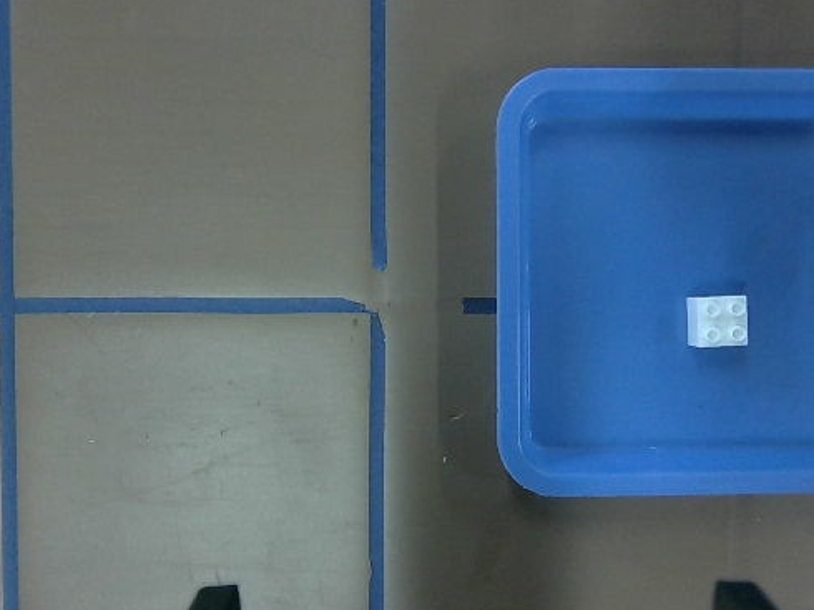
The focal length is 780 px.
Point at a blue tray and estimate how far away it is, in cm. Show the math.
Position in the image: (658, 186)
Opposite edges: (723, 70), (723, 492)
Size in pixels = 492 − 70 = 422 px
Real size ≈ 25.8 cm
Depth = focal length × real size / size in pixels = 780 × 25.8 / 422 = 47.7 cm
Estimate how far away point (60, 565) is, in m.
0.511
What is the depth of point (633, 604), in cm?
52.2
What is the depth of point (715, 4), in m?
0.485
